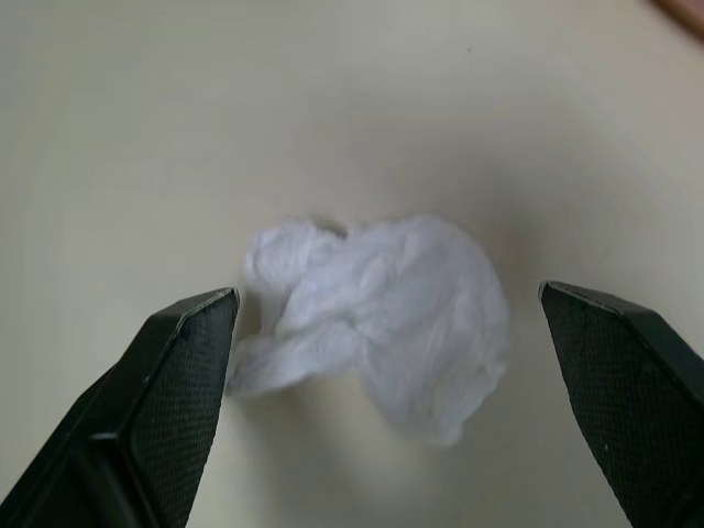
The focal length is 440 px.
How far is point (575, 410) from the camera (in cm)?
8.6
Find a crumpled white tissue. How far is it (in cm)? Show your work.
Pixel: (380, 312)
Endpoints: (245, 285), (508, 348)
Span in the image = √((508 - 245)² + (348 - 285)²) = 270 px
Physical span ≈ 6.9 cm
Distance = focal length × physical span / span in the image = 440 × 6.9 / 270 = 11.2 cm
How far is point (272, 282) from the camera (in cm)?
11.7
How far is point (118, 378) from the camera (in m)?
0.061
